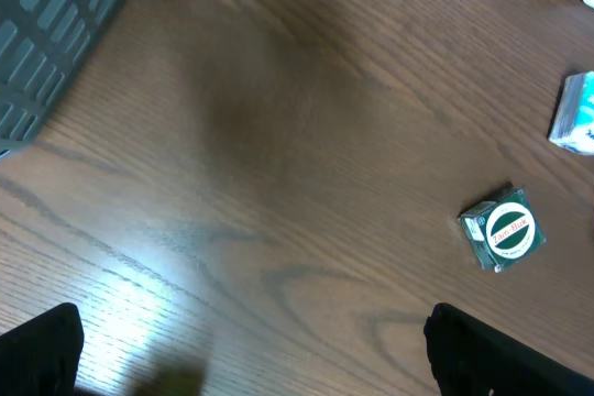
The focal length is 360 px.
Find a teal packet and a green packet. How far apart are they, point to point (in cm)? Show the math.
Teal packet: pixel (574, 135), depth ≈ 35.7 cm
Green packet: pixel (498, 223), depth ≈ 35.0 cm
Difference across the image ≈ 12.1 cm
Depth difference = 35.7 - 35.0 = 0.7 cm
Straight-line distance = sqrt(difference across the image^2 + depth difference^2) = sqrt(12.1^2 + 0.7^2) = 12.1 cm
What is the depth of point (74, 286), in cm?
31.5
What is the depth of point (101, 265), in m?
0.318
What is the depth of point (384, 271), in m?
0.359
